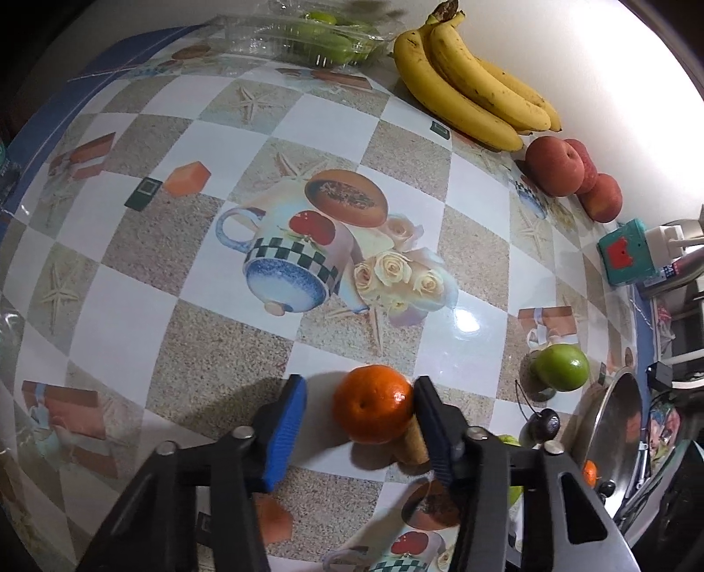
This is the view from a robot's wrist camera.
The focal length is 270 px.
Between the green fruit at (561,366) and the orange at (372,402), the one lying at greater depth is the green fruit.
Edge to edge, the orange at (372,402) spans 3.4 centimeters.
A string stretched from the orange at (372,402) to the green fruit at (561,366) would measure 14.4 centimeters.
